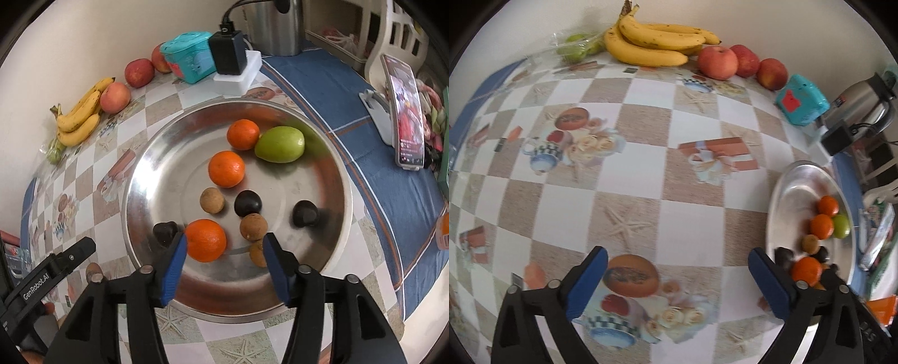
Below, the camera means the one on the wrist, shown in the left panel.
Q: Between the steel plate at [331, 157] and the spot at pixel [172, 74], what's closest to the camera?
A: steel plate at [331, 157]
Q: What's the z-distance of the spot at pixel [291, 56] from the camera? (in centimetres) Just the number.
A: 25.2
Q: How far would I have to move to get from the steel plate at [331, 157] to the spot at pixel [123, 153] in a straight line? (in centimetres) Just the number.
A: 28.7
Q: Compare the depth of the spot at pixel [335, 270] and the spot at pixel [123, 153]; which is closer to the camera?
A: spot at pixel [335, 270]
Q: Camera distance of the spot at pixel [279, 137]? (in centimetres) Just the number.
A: 15.5
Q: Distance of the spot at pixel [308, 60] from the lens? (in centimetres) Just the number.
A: 23.9
